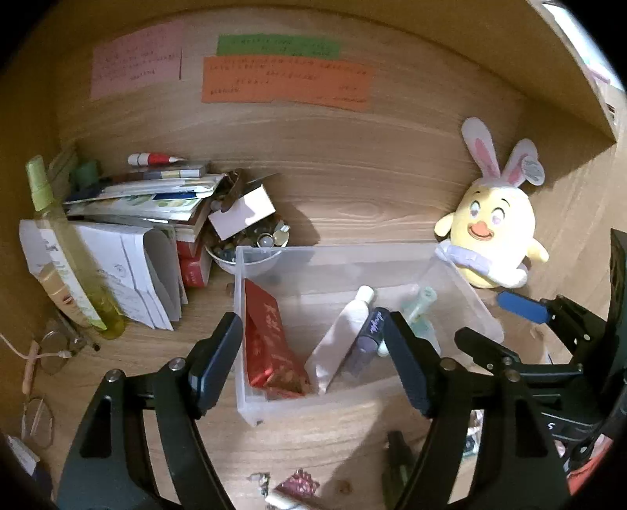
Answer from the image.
Q1. Point column 296, row 230: how much farther than point column 322, row 392? No need to be exact.
A1. approximately 170 millimetres

Q2. What is the depth value of point column 281, row 384? No need to be exact.
A2. approximately 165 millimetres

Q3. Is point column 305, row 220 located more distant from the camera compared to point column 212, row 125? (yes/no)
A3. yes

